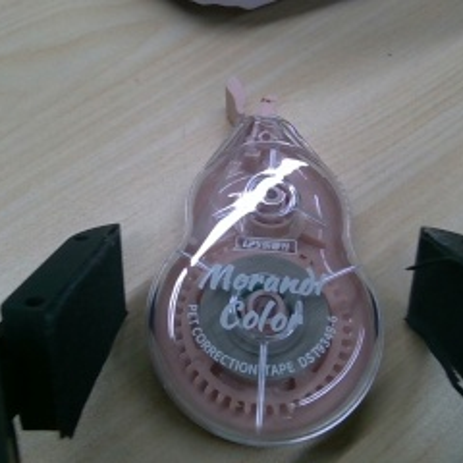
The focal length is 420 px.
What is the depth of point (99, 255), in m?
0.077
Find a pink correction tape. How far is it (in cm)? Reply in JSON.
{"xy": [267, 330], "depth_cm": 8.4}
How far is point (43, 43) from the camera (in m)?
0.151
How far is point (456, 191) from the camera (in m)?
0.121
